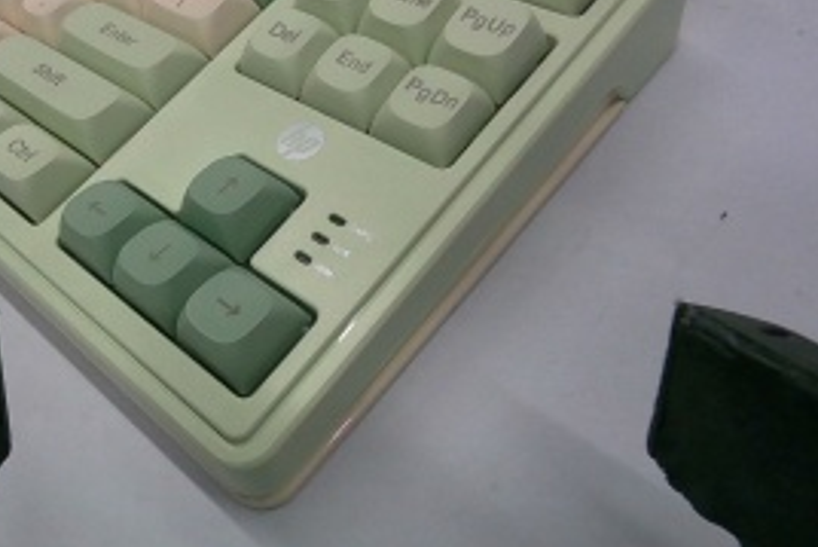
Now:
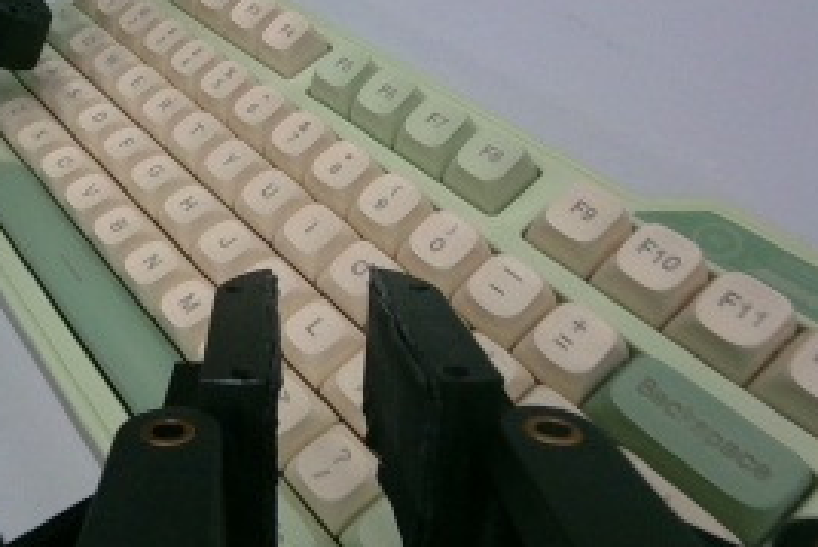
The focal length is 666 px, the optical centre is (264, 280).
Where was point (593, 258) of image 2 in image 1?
out of view
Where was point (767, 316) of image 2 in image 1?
out of view
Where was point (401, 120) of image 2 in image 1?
out of view
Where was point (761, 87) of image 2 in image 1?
out of view
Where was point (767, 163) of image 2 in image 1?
out of view
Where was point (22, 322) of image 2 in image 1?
out of view
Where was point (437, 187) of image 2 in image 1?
out of view
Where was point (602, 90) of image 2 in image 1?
out of view
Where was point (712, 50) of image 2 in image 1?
out of view
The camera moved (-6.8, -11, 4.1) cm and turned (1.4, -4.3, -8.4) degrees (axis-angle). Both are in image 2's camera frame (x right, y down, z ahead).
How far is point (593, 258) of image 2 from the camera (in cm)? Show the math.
Same point in image 1: out of view, so can't triangulate
Depth by eye ≈ 15.3 cm
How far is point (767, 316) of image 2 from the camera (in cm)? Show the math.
Same point in image 1: out of view, so can't triangulate
Depth by eye ≈ 13.2 cm
